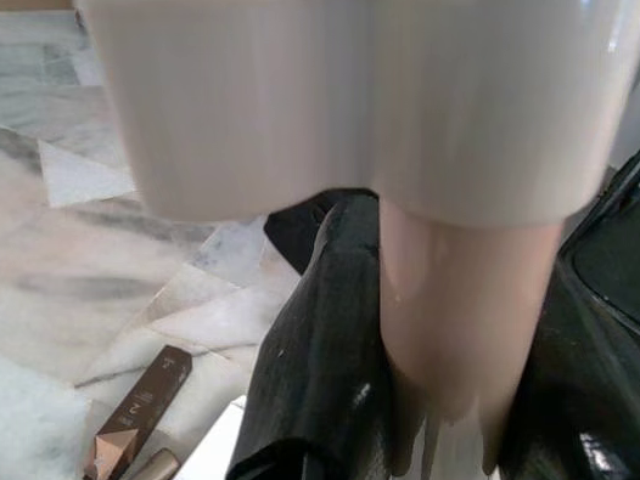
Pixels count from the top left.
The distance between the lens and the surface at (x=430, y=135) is 5.7 centimeters.
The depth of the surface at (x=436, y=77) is 5.4 centimeters.
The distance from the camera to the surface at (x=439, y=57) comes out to 5.2 centimeters.
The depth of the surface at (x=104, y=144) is 115.7 centimeters.
